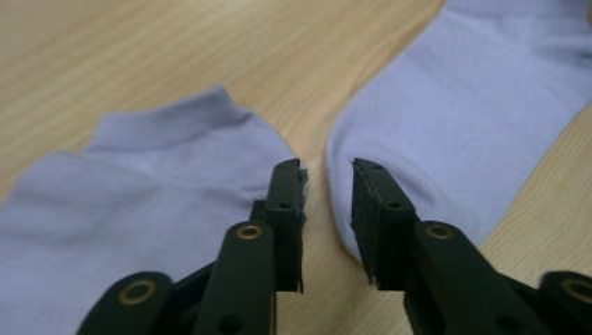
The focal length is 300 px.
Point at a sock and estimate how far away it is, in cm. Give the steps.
Pixel: (460, 116)
Opposite edges: (388, 66), (529, 173)
Size in pixels = √((529 - 388)² + (173 - 66)²) = 177 px
Actual size ≈ 8.1 cm
Distance = focal length × actual size / size in pixels = 300 × 8.1 / 177 = 13.7 cm
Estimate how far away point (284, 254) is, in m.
0.076
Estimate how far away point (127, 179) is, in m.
0.121
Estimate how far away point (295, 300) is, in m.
0.117
